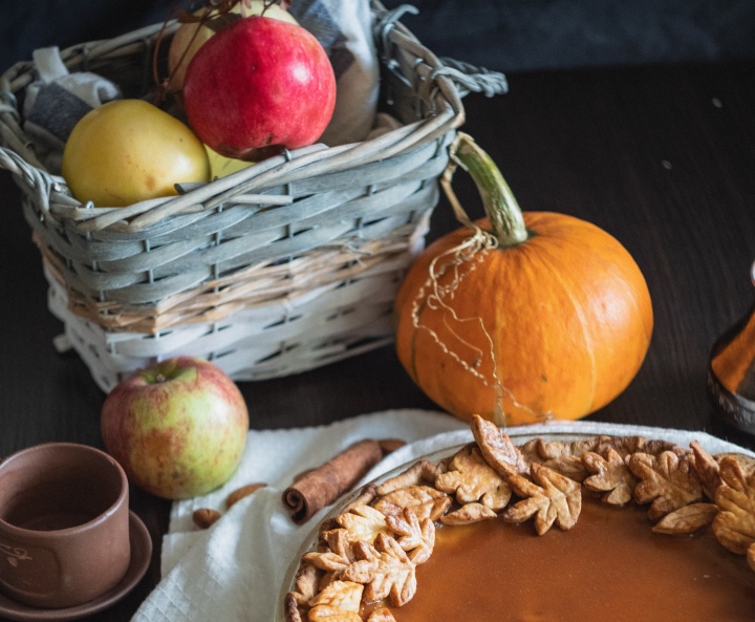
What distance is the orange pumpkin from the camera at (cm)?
85.6 centimeters.

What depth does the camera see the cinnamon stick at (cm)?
85.2 centimeters from the camera.

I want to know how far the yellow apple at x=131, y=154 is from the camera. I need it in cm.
82.8 centimeters or so.

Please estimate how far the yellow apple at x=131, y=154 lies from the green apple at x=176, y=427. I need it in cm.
Best guess: 14.0 centimeters.

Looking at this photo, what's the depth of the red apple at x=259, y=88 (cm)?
Close to 82.6 centimeters.

